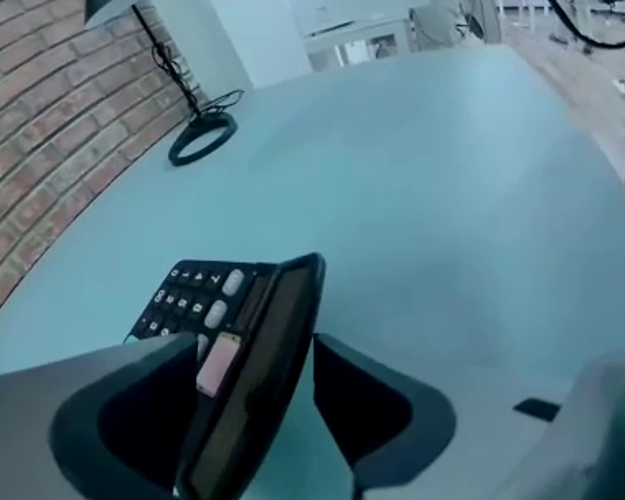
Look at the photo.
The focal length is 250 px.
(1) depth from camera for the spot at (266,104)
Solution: 42.5 cm or so.
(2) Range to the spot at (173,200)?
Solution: It's roughly 29.4 cm from the lens.
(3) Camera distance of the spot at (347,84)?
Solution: Maybe 37.1 cm.
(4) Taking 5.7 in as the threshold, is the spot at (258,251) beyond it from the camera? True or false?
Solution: true
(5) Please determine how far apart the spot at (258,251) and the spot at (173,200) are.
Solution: 18.3 cm
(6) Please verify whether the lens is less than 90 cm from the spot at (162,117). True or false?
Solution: true
